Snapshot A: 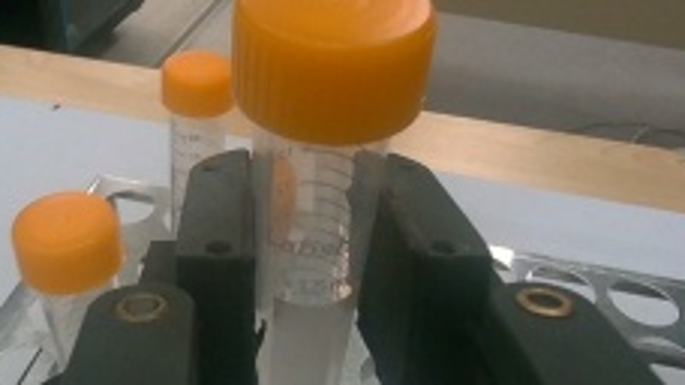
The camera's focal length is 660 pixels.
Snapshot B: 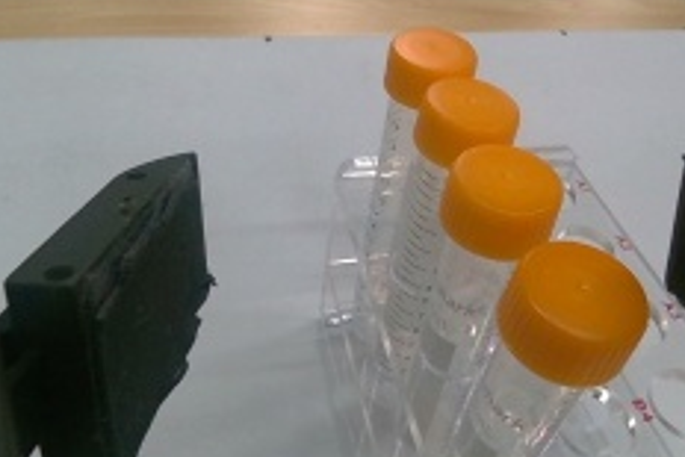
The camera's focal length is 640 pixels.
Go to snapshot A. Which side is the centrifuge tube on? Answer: Left.
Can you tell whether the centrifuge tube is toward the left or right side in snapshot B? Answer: Right.
